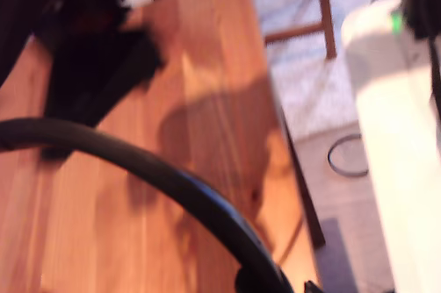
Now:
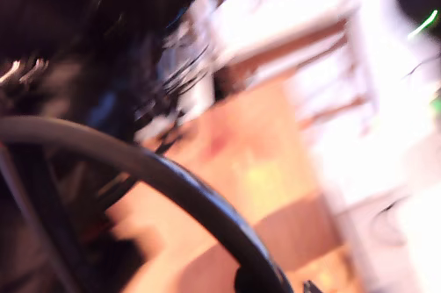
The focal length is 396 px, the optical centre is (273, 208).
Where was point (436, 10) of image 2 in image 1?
out of view
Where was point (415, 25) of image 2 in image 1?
out of view
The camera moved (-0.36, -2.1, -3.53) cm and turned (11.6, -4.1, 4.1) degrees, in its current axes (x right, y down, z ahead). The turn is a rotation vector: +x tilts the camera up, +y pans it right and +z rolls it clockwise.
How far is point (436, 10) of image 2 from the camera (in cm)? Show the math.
Match in image 1: out of view, so can't triangulate
Estimated depth ≈ 27.0 cm
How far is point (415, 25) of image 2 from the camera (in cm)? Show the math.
Match in image 1: out of view, so can't triangulate
Estimated depth ≈ 27.8 cm
